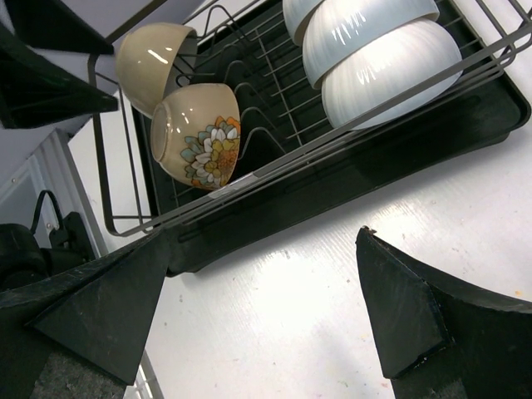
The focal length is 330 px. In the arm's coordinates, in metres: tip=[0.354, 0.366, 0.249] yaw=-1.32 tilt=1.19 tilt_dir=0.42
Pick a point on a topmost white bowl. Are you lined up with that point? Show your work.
Topmost white bowl: at (296, 24)
Going straight down, the gripper lands at: (355, 269)
Offset right in the picture ≈ -0.014 m
Offset up in the picture ≈ 0.211 m
Picture right, in the arm's axes = (cos(yaw), sin(yaw)) = (cos(-1.32), sin(-1.32)) = (0.248, -0.969)
Picture up, in the arm's axes = (-sin(yaw), cos(yaw)) = (0.969, 0.248)
Move = offset right * picture right + offset up * picture up = -0.014 * (0.248, -0.969) + 0.211 * (0.969, 0.248) = (0.201, 0.066) m
Target = tip + move = (0.354, 0.366) + (0.201, 0.066) = (0.555, 0.432) m
Distance to move = sqrt(0.201^2 + 0.066^2) = 0.212 m
Lined up (within 0.02 m)? 0.212 >= 0.02, so no
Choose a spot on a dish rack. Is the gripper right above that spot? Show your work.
Dish rack: at (294, 139)
Going straight down, the gripper lands at: (355, 269)
Offset right in the picture ≈ -0.054 m
Offset up in the picture ≈ 0.148 m
Picture right, in the arm's axes = (cos(yaw), sin(yaw)) = (cos(-1.32), sin(-1.32)) = (0.248, -0.969)
Picture up, in the arm's axes = (-sin(yaw), cos(yaw)) = (0.969, 0.248)
Move = offset right * picture right + offset up * picture up = -0.054 * (0.248, -0.969) + 0.148 * (0.969, 0.248) = (0.130, 0.089) m
Target = tip + move = (0.354, 0.366) + (0.130, 0.089) = (0.484, 0.455) m
Distance to move = sqrt(0.130^2 + 0.089^2) = 0.158 m
Lined up (within 0.02 m)? 0.158 >= 0.02, so no
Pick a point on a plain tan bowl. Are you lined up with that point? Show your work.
Plain tan bowl: at (148, 66)
Going straight down, the gripper lands at: (355, 269)
Offset right in the picture ≈ -0.167 m
Offset up in the picture ≈ 0.198 m
Picture right, in the arm's axes = (cos(yaw), sin(yaw)) = (cos(-1.32), sin(-1.32)) = (0.248, -0.969)
Picture up, in the arm's axes = (-sin(yaw), cos(yaw)) = (0.969, 0.248)
Move = offset right * picture right + offset up * picture up = -0.167 * (0.248, -0.969) + 0.198 * (0.969, 0.248) = (0.150, 0.211) m
Target = tip + move = (0.354, 0.366) + (0.150, 0.211) = (0.504, 0.577) m
Distance to move = sqrt(0.150^2 + 0.211^2) = 0.259 m
Lined up (within 0.02 m)? 0.259 >= 0.02, so no
